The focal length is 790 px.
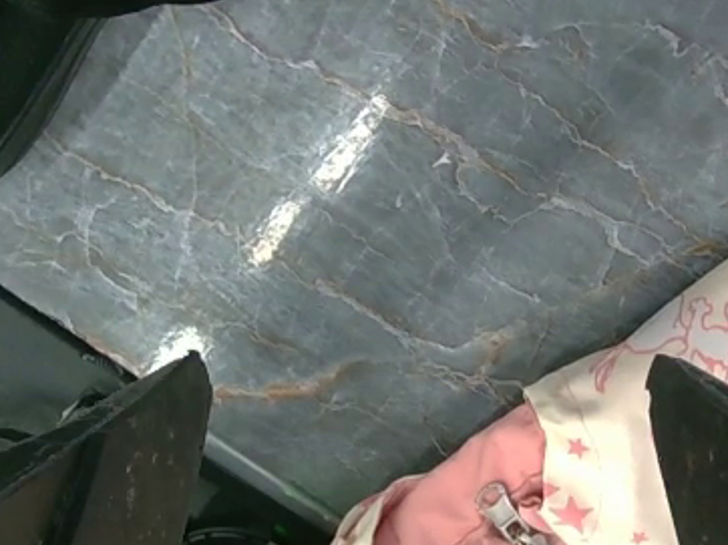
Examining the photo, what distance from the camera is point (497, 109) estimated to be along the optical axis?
253mm

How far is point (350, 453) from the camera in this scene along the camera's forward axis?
1.071ft

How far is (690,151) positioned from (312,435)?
18.2 cm

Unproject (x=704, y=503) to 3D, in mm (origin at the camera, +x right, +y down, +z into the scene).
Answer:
(52, 36, 116)

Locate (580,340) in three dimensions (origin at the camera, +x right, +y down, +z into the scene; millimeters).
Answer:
(81, 26, 289)

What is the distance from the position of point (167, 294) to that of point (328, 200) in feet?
0.243

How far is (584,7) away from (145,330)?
0.647ft

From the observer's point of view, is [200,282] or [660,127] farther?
[200,282]

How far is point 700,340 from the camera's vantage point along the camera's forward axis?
0.801 ft

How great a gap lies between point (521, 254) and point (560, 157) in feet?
0.124

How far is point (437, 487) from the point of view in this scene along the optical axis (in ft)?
0.930

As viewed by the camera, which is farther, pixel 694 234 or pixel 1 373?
pixel 1 373

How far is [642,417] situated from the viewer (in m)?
0.248

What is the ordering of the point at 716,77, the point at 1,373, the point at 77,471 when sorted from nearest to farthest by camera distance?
the point at 77,471
the point at 716,77
the point at 1,373

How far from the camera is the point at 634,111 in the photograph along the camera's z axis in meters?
0.247

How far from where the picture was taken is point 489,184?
265mm

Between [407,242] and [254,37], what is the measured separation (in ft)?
0.279

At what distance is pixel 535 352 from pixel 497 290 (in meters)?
0.031

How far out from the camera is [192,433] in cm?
14.5

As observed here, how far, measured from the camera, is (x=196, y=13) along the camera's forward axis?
0.824 ft

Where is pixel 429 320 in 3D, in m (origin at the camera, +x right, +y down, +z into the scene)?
(0.025, 0.018, 0.293)

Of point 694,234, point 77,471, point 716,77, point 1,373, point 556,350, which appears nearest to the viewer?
point 77,471

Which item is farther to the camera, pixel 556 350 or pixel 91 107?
pixel 556 350
